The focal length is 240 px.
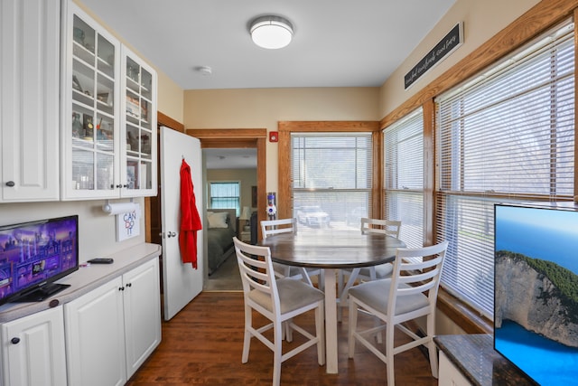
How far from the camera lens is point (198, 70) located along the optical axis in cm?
263

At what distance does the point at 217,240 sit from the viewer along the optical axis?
438 centimetres

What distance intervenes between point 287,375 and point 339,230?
4.89ft

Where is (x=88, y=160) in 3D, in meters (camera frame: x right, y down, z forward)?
(-1.21, -0.20, 1.47)

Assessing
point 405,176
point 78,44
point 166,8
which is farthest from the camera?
point 405,176

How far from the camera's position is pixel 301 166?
3227 mm

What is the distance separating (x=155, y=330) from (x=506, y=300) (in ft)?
7.57

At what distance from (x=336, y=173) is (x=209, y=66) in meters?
1.94

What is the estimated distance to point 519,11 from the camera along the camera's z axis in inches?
47.8

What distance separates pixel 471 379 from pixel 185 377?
1.79 m

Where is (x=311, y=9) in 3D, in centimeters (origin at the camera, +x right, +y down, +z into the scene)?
(16, -129, 171)

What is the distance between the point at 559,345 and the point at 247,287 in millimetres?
1572

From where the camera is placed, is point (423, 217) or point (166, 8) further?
point (423, 217)

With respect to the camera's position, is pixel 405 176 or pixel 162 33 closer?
pixel 162 33

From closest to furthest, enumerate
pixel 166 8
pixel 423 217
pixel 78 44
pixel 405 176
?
pixel 78 44 < pixel 166 8 < pixel 423 217 < pixel 405 176

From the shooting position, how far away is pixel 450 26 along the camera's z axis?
1.75m

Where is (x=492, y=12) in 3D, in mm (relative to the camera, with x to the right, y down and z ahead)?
(1157, -1026, 1377)

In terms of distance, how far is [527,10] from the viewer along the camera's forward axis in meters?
1.17

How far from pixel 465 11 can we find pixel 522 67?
2.08 feet

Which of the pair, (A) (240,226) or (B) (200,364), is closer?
(B) (200,364)

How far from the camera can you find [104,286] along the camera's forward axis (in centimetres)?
145

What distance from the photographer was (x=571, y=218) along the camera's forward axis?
26.7 inches

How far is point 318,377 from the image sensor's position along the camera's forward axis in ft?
5.65
